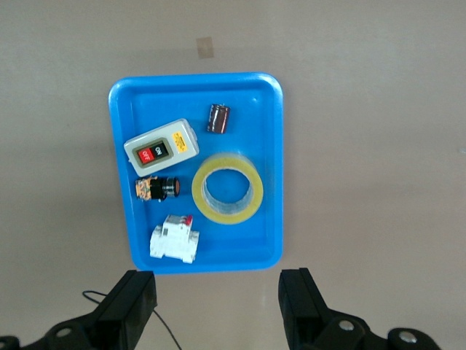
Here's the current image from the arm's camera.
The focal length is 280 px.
From this photo, how wide is the tape at x=222, y=213?

Approximately 11.4 cm

width of the blue tray?

Approximately 26.1 cm

If I'm looking through this camera, how far away is the blue tray?

Approximately 45.0 cm

How wide is the small brown cylinder, so I know how far to open the claw?

Approximately 2.9 cm

Find the depth of the small brown cylinder.

Approximately 43.5 cm

